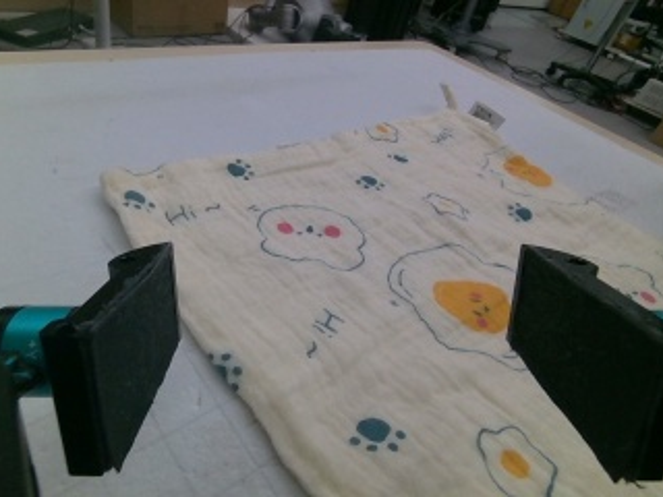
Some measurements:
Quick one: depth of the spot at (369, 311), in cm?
19.9 centimetres.
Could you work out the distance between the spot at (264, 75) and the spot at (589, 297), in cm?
35.1 centimetres.
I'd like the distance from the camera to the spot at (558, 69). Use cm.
328.2 centimetres.
